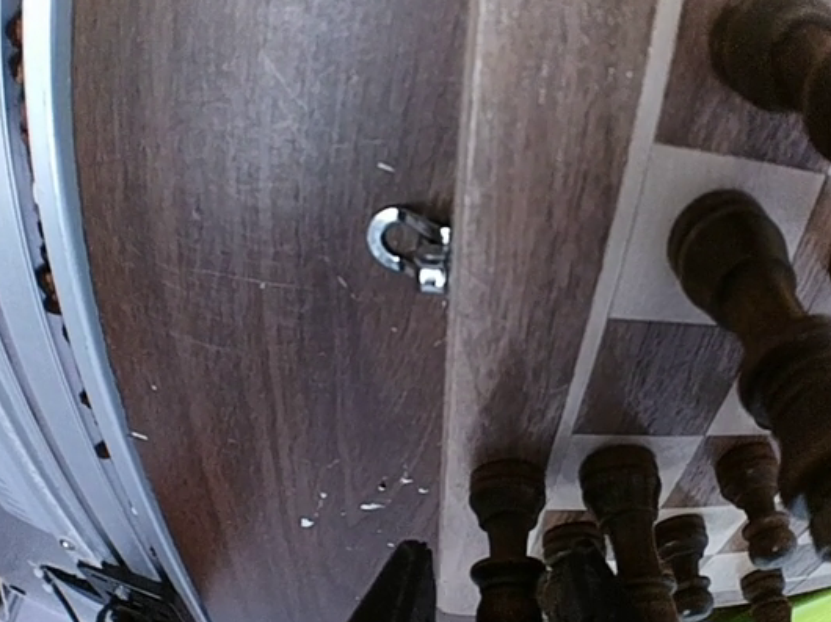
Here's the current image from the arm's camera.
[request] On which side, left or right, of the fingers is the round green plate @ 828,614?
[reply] right
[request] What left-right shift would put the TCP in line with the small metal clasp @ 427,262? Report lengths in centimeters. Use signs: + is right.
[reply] -1.3
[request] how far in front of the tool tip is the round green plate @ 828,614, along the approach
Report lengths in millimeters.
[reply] 86
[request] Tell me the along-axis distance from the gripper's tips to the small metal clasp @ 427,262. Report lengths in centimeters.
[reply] 2.6
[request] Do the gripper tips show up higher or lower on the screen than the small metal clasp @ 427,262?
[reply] lower
